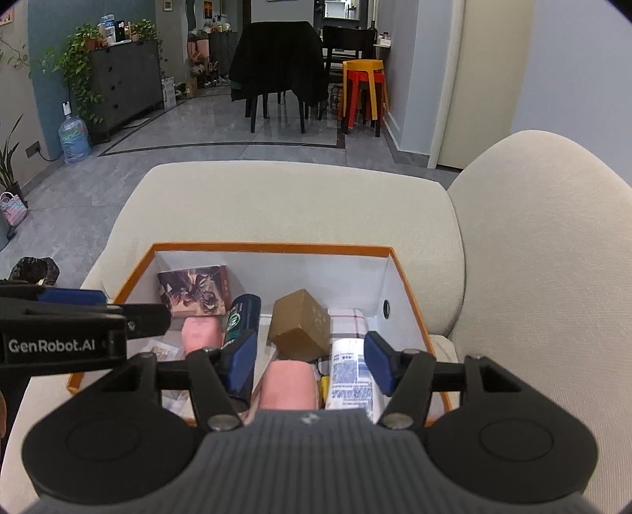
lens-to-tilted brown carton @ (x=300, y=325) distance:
284 millimetres
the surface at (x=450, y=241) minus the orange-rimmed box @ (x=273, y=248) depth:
96 millimetres
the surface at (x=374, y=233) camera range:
411 millimetres
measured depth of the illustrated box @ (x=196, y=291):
316 millimetres
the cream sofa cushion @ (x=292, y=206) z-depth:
430 millimetres
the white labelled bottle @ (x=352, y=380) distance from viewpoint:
261 millimetres
